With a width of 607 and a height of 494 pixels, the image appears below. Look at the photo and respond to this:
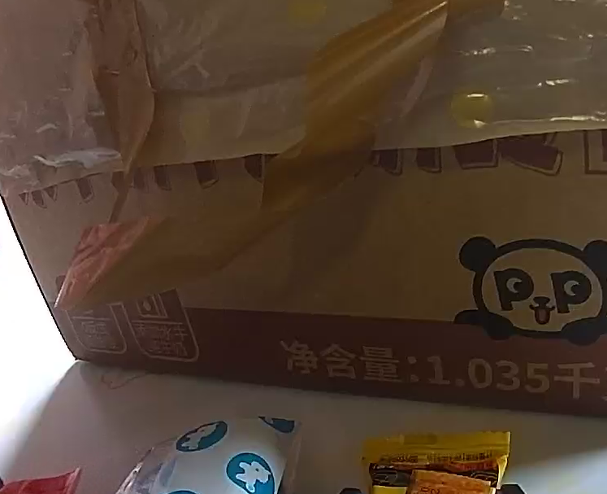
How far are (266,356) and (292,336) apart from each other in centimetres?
1.8

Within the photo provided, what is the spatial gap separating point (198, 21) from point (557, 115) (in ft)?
0.347

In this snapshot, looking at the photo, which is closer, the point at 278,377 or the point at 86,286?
the point at 86,286

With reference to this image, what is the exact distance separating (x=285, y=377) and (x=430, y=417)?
60mm

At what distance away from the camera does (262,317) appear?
223mm

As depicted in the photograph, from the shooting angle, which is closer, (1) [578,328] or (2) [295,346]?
(1) [578,328]

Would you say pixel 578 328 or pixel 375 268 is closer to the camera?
pixel 578 328

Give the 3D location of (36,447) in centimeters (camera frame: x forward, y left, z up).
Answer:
(24.9, 12.6, -8.4)

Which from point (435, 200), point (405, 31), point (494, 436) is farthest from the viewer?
point (435, 200)

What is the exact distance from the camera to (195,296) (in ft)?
0.768

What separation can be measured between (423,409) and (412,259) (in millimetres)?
59

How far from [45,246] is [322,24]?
0.175 metres

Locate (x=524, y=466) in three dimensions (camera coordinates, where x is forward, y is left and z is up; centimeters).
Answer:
(16.9, -6.7, -6.7)

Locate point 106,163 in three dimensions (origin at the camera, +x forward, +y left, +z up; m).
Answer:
(0.219, 0.074, 0.033)

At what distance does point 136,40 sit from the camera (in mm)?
187

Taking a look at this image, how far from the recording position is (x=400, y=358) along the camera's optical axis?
20.2 cm

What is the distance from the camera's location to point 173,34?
0.179 meters

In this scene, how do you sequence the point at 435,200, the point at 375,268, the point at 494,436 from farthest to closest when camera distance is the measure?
1. the point at 375,268
2. the point at 435,200
3. the point at 494,436

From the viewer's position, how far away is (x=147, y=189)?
21.3 cm

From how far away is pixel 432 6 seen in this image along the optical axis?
0.122 metres

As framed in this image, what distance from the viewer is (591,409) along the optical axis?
0.575 ft

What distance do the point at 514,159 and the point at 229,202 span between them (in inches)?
3.51

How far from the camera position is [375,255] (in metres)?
0.187
